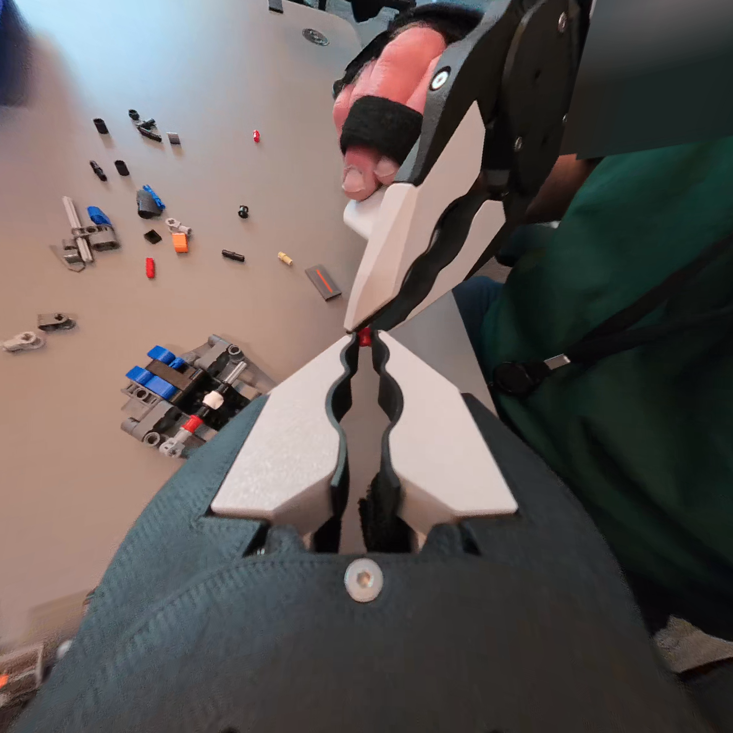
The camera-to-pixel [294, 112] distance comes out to 33.2 centimetres.
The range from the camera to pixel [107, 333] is 19.4 centimetres.
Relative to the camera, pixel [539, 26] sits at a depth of 11.8 centimetres.
